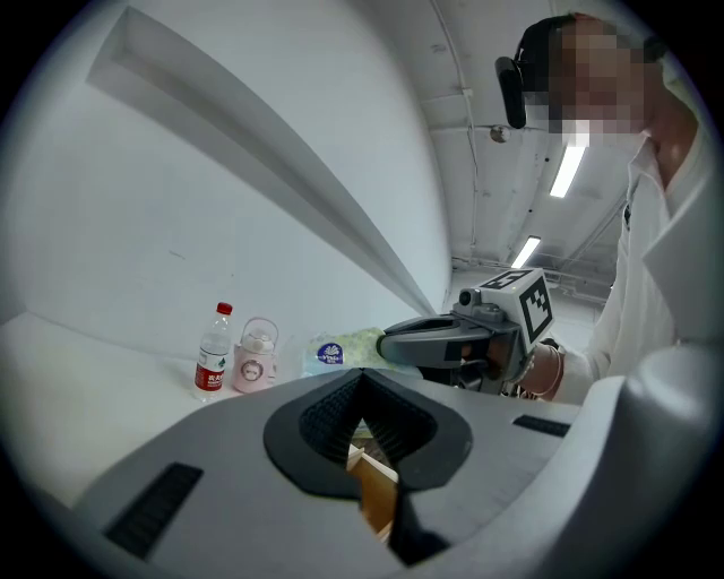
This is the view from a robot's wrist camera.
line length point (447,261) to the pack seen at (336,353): 3790 mm
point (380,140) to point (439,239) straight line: 1881 mm
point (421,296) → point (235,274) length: 1968 mm
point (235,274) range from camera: 466 mm
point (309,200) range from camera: 638 mm
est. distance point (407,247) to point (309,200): 809 mm
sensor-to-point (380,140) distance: 710 mm
